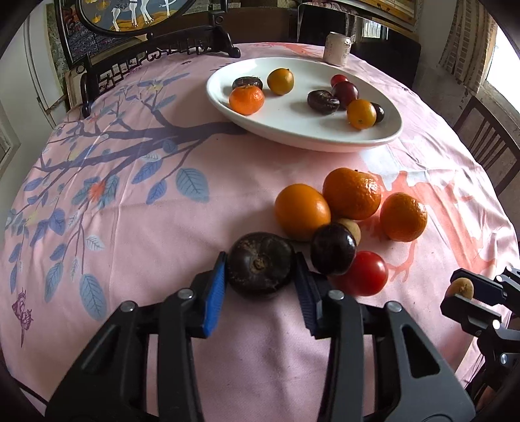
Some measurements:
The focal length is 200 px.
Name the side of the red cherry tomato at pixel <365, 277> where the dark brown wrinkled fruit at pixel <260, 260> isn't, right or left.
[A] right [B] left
A
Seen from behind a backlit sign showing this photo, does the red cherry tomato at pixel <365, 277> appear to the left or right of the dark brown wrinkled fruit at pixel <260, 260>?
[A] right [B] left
B
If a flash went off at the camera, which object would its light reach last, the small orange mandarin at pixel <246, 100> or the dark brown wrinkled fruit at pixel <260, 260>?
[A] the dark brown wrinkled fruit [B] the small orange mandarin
B
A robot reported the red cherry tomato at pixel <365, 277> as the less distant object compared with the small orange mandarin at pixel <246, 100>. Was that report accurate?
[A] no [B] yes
B
